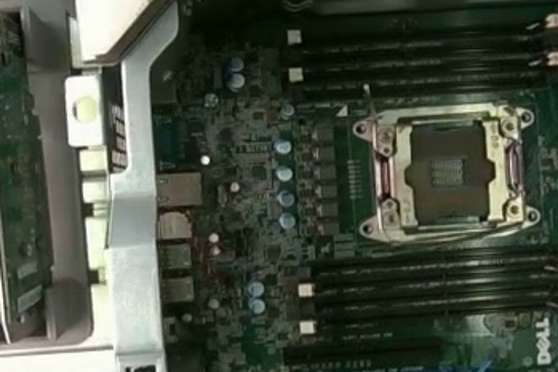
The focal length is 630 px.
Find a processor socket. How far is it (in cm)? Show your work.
Position in the image: (448, 160)
Edges: (374, 177), (521, 168)
Size in pixels = sqrt((521 - 374)^2 + (177 - 168)^2) = 147 px
Actual size: about 8.4 cm
Depth = focal length * actual size / size in pixels = 630 * 8.4 / 147 = 36.0 cm
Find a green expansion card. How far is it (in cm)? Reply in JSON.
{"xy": [15, 248], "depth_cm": 30.4}
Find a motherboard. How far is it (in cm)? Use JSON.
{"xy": [426, 213], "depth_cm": 35.2}
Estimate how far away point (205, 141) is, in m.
0.35
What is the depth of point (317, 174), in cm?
35.2
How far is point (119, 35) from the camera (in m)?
0.20
